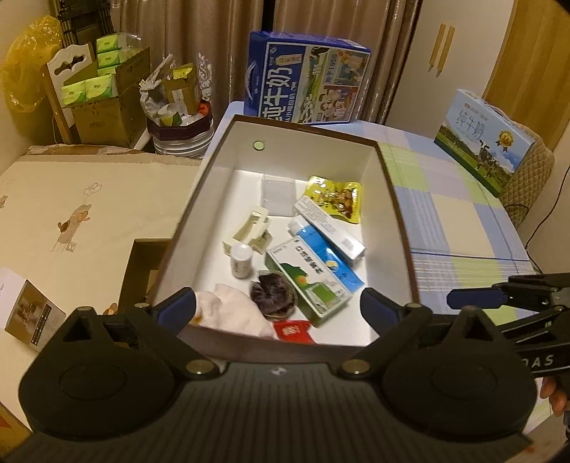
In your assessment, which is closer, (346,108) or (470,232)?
(470,232)

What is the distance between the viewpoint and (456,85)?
0.73 m

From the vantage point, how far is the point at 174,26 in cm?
114.9

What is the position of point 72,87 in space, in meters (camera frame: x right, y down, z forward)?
(-0.812, -0.542, 0.693)

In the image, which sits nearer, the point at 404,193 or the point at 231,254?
the point at 231,254

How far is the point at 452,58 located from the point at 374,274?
39.14 inches

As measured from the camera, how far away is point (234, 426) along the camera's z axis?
41 mm

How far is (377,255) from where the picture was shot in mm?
345

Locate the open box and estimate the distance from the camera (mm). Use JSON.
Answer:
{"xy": [381, 213], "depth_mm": 354}

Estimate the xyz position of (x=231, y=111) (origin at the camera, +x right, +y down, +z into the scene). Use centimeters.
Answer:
(-12.2, -29.6, 63.4)

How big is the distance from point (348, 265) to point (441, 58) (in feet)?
3.41

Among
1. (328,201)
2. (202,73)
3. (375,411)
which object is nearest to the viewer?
(375,411)

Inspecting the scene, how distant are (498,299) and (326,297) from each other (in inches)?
7.80

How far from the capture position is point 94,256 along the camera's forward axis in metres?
0.62

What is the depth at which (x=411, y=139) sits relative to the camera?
687 mm

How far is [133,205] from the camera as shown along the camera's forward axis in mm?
753

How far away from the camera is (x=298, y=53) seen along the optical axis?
463mm

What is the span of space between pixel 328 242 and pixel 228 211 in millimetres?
165
